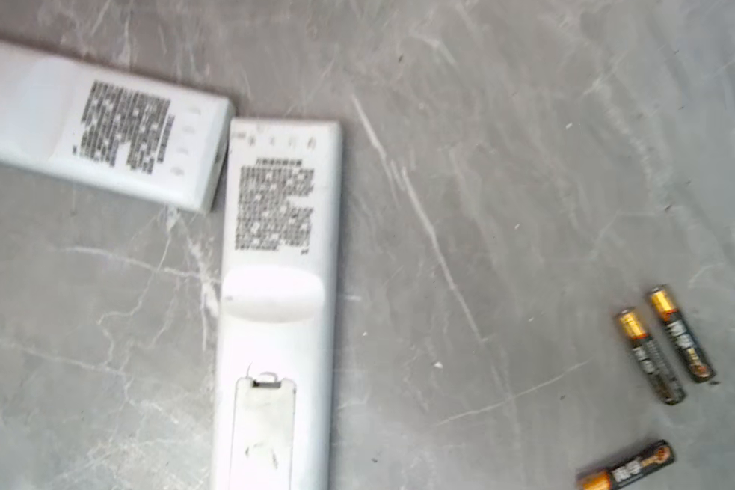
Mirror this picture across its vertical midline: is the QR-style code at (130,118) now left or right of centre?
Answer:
Right
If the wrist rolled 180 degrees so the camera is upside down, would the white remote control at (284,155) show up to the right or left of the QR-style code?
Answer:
Left
